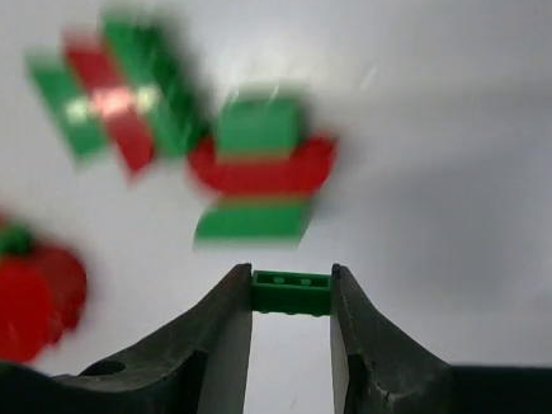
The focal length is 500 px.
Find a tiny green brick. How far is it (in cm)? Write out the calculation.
Pixel: (278, 291)
Opposite edges: (290, 314), (292, 273)
Apparent size = sqrt((292 - 290)^2 + (314 - 273)^2) = 41 px
Physical size: about 1.2 cm
Depth = focal length * physical size / apparent size = 500 * 1.2 / 41 = 14.6 cm
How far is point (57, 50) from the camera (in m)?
0.231
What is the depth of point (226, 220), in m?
0.212
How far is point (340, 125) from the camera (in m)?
0.224
